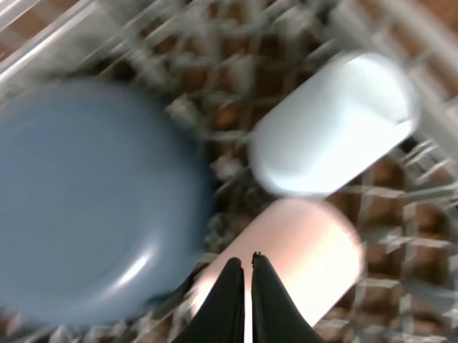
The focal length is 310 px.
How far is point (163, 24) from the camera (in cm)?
32.3
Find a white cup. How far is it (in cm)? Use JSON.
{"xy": [348, 115], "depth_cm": 17.3}
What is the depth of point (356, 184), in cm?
28.0
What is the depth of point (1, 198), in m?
0.209
